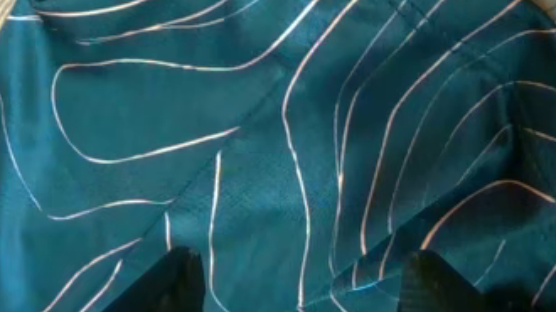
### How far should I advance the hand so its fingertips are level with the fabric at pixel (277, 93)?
The along-axis distance from the fingertips to the fabric at pixel (277, 93) works out to 2.4 in.

